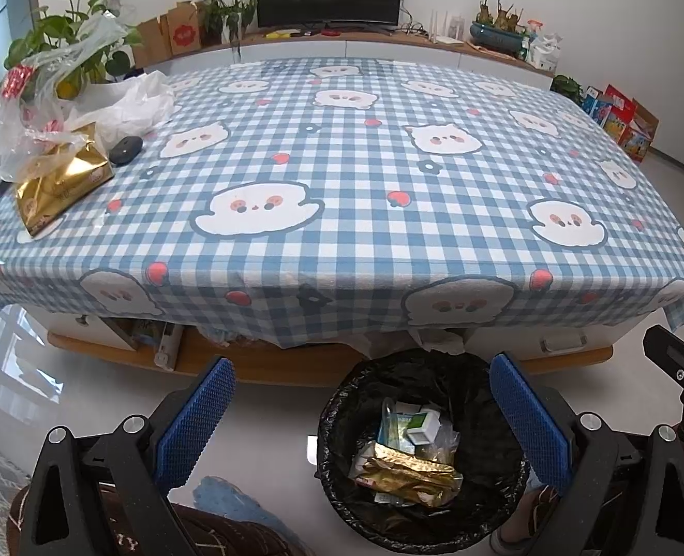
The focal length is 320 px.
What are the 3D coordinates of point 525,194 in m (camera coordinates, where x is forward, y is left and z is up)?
(0.316, -0.212, 0.096)

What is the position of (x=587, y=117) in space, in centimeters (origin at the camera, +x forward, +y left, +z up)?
(53.1, -59.4, 39.3)

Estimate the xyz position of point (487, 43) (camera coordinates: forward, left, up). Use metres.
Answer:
(1.214, -0.750, 1.243)

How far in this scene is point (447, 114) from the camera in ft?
1.411

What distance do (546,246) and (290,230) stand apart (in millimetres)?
247

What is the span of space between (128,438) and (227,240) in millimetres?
225

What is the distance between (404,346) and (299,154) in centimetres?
28.8

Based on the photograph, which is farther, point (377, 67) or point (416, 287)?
point (377, 67)

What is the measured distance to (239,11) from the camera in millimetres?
1113

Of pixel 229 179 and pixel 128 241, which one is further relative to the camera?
pixel 229 179

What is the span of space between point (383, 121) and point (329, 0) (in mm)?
1386

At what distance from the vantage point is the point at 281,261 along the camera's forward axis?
0.835ft

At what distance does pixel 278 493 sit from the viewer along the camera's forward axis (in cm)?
51.3

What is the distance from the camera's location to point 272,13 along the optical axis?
3.899ft

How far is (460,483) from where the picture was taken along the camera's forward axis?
40.1cm

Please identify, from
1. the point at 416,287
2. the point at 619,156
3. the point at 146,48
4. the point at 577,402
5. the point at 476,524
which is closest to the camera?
the point at 416,287

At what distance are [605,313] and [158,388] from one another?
0.857m

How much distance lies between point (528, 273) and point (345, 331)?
0.184 metres

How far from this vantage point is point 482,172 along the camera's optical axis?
0.336 meters

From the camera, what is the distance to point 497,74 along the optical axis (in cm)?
127.6

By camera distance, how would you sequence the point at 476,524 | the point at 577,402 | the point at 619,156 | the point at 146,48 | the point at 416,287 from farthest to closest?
the point at 146,48
the point at 577,402
the point at 619,156
the point at 476,524
the point at 416,287

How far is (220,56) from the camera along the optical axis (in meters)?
1.254

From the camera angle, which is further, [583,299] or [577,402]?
[577,402]
